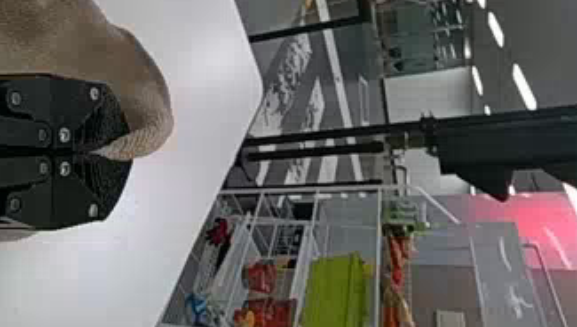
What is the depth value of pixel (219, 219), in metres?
1.88 m
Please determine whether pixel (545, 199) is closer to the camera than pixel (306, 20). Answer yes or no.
Yes
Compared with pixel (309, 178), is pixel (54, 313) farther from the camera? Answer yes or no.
No
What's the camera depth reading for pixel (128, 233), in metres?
0.40 m
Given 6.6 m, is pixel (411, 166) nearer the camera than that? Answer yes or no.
No
